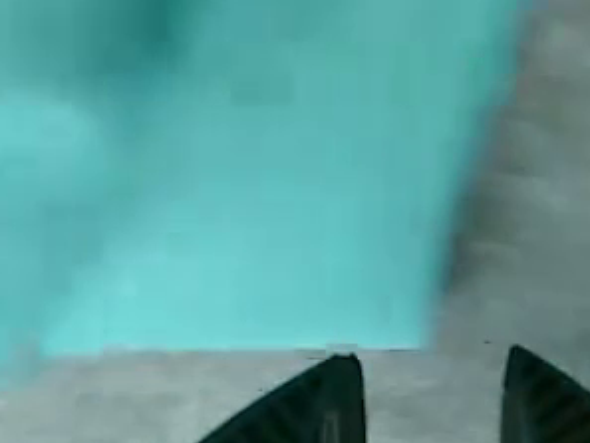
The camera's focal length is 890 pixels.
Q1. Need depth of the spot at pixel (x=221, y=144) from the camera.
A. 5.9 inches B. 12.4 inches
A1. A.

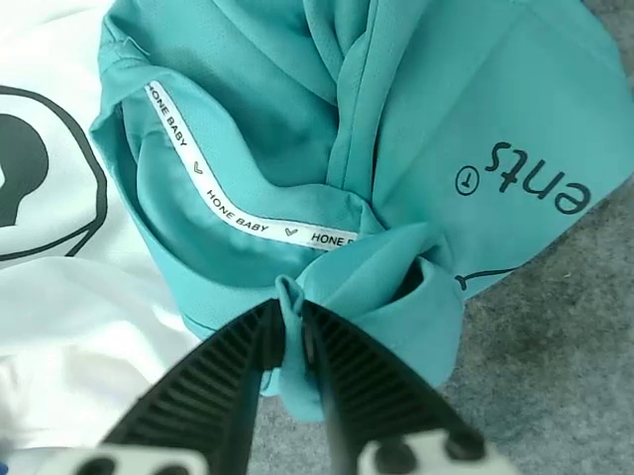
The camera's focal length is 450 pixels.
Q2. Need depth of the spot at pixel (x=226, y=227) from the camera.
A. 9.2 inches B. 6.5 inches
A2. B.

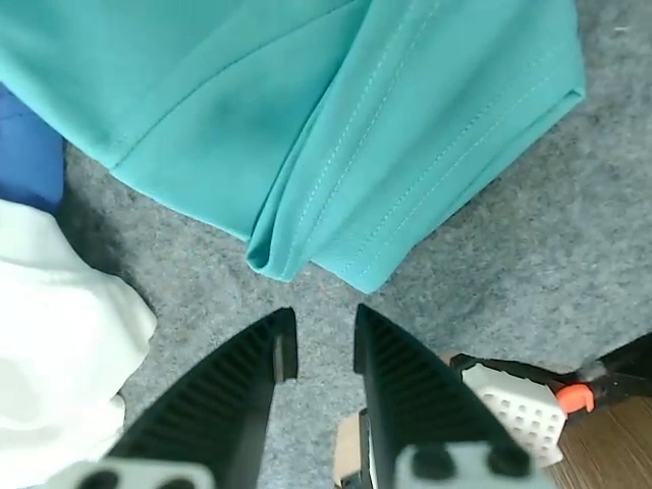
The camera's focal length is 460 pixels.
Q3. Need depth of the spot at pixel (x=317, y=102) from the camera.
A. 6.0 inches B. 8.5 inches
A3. A.

